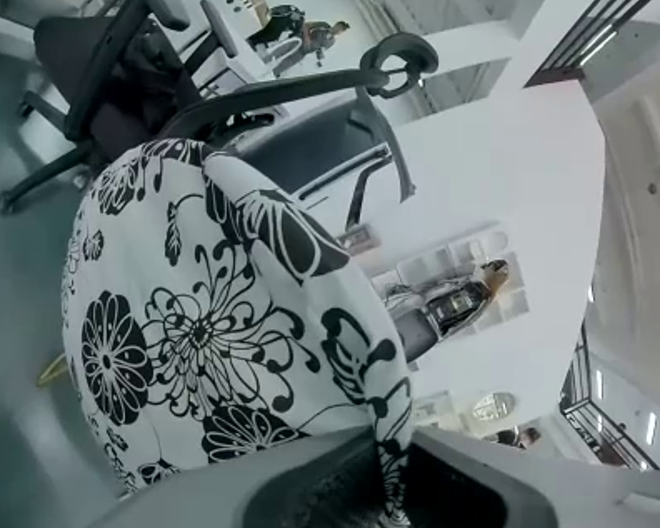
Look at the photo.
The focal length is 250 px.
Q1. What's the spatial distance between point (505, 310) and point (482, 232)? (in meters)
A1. 0.84 m

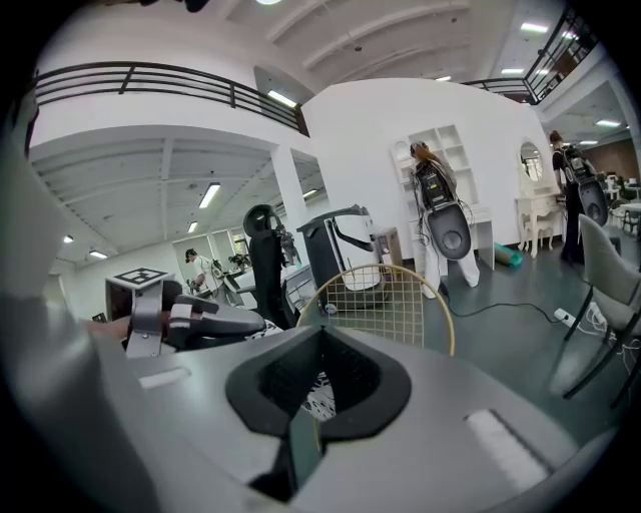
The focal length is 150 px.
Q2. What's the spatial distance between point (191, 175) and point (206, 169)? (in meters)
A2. 0.32 m

